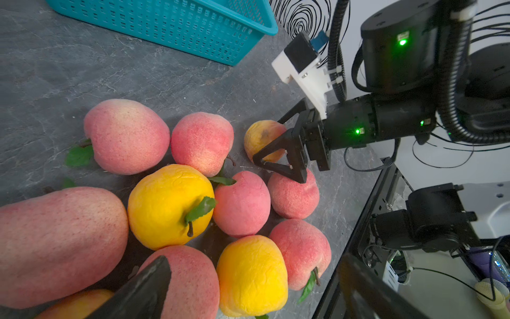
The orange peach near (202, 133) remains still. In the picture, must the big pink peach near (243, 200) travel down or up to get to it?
up

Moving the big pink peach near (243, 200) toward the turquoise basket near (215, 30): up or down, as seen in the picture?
up

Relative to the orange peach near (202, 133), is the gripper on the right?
yes

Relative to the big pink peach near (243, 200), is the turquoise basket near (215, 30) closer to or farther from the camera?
farther

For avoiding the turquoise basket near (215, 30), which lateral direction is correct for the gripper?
right

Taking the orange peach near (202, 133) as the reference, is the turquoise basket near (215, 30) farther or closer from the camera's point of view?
farther

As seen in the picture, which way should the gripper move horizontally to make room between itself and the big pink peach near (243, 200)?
right

